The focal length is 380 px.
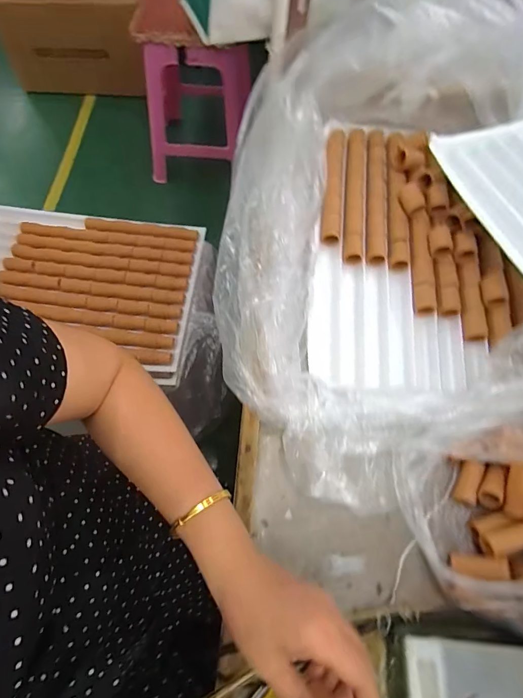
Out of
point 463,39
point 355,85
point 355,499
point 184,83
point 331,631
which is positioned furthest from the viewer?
point 184,83

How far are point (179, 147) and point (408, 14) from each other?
1.079 m

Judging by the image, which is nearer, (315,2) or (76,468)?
(76,468)

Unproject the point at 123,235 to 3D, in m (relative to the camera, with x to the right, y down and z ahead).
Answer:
(-0.274, -0.220, 0.738)

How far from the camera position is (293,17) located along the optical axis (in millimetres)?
558

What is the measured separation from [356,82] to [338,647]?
2.157 ft

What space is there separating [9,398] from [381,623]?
1.240 feet

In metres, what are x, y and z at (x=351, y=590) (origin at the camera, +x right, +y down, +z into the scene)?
(0.089, 0.245, 0.380)

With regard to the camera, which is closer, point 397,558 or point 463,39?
point 397,558

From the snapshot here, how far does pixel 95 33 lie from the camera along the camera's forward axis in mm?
1538

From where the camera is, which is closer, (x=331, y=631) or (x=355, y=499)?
(x=331, y=631)

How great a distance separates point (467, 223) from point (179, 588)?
1.918 feet

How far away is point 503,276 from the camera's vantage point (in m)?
0.503

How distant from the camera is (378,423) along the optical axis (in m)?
0.418

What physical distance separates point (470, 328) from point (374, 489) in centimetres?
23.5

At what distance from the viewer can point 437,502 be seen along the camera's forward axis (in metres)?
0.427

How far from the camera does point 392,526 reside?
0.409m

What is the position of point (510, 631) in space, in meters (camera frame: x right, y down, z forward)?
(0.225, 0.259, 0.356)

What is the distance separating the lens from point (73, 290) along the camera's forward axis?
2.236 feet

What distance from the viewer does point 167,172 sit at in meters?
1.449

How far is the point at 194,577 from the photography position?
44.7cm

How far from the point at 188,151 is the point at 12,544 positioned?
1491mm

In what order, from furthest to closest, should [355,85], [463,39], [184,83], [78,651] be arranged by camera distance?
[184,83] → [355,85] → [463,39] → [78,651]
